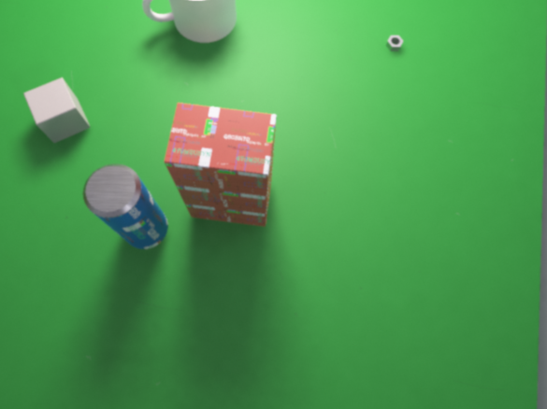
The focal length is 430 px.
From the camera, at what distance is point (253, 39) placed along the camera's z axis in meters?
0.614

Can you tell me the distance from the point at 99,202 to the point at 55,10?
1.302ft

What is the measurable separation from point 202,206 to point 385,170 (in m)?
0.239

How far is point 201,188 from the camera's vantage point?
0.423 metres

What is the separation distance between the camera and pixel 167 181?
53.9cm

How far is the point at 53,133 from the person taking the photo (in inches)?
21.04

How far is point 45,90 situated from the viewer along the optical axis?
52.0cm

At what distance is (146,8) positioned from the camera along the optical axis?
0.566 m

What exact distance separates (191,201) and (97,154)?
6.69 inches

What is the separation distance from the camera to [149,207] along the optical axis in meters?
0.428

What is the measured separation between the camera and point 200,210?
49.4 centimetres

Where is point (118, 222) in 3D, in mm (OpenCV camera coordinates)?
(-146, 17, 403)

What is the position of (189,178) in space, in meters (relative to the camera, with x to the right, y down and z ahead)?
(-0.079, -0.024, 0.403)

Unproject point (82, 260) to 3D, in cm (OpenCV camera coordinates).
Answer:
(-22.4, 6.5, 50.3)

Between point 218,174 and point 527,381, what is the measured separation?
0.406m

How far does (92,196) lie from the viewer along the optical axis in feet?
1.275
